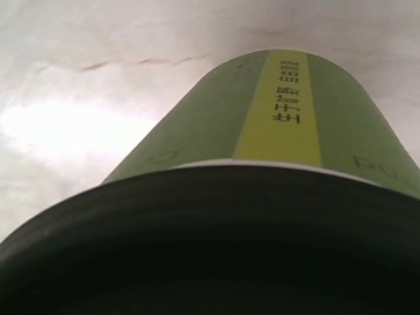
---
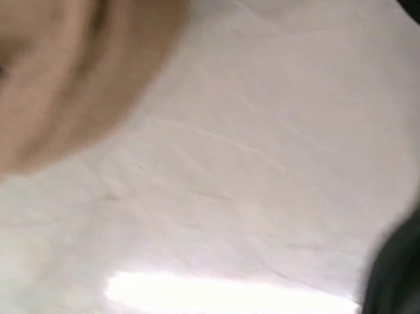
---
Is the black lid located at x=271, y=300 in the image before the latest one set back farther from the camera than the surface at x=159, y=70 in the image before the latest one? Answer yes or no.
No.
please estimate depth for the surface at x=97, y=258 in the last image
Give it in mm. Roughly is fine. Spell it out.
Three hundred thirty millimetres.
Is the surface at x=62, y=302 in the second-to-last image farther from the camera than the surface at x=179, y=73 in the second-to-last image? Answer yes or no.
No.
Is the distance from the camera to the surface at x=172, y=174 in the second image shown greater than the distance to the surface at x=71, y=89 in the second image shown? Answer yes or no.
Yes.
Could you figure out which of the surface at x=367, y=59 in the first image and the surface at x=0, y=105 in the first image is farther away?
The surface at x=0, y=105 in the first image.
